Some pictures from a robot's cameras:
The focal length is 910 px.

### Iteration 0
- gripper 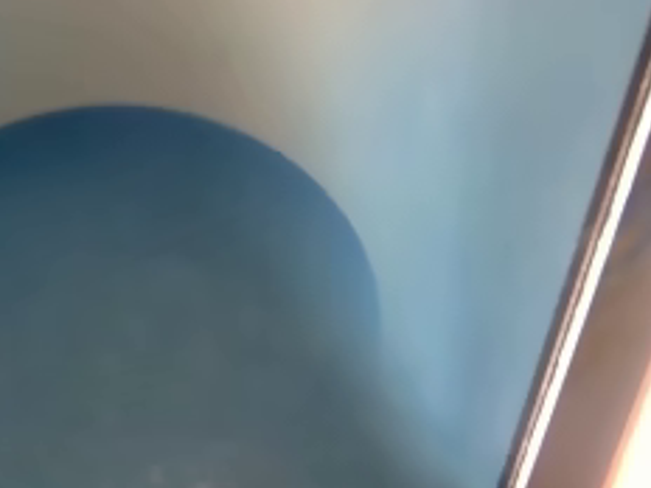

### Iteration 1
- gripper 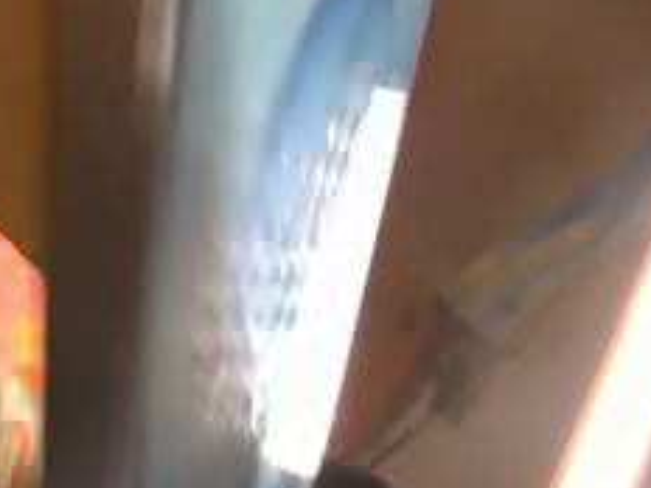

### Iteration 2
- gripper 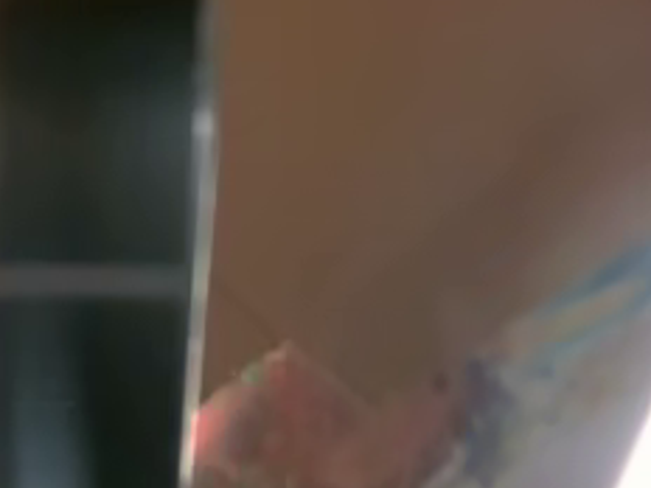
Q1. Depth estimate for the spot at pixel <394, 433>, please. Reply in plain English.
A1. The spot at pixel <394, 433> sits 2.999 meters from the camera.

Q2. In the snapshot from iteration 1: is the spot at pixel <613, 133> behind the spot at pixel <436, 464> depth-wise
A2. No

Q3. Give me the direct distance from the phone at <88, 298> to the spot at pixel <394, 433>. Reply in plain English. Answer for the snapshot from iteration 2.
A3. As the crow flies, the phone at <88, 298> to the spot at pixel <394, 433> is 3.023 meters.

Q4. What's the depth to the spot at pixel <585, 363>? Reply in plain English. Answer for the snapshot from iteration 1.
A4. The spot at pixel <585, 363> appears at a camera distance of 2.738 meters.

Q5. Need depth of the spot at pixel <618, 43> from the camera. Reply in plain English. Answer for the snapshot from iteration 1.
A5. The spot at pixel <618, 43> is at a depth of 0.936 meters.

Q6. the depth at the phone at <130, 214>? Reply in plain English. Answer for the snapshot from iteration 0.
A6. The depth at the phone at <130, 214> is 0.066 meters.

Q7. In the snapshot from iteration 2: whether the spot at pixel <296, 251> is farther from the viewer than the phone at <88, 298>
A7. Yes

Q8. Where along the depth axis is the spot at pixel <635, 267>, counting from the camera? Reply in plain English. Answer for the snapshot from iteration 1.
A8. The estimated depth of the spot at pixel <635, 267> from the camera is 2.737 meters.

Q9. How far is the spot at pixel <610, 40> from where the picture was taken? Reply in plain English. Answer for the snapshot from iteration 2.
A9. The depth of the spot at pixel <610, 40> is 0.899 meters.

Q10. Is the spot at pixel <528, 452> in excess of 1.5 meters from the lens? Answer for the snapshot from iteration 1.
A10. Yes

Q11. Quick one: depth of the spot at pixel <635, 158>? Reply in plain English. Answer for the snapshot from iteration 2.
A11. Measured from the camera, the spot at pixel <635, 158> is 0.955 meters away.

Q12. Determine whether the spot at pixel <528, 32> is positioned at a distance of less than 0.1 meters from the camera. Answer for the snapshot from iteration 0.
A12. Yes

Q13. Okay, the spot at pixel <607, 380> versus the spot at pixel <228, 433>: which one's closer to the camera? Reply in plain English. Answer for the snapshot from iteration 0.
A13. Of the spot at pixel <607, 380> and the spot at pixel <228, 433>, nearest the camera position is the spot at pixel <228, 433>.

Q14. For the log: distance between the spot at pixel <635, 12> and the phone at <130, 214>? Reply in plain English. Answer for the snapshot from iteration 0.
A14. A string stretched from the spot at pixel <635, 12> to the phone at <130, 214> would measure 0.036 meters.

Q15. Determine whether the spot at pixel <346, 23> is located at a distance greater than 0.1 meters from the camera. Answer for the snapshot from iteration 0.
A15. No

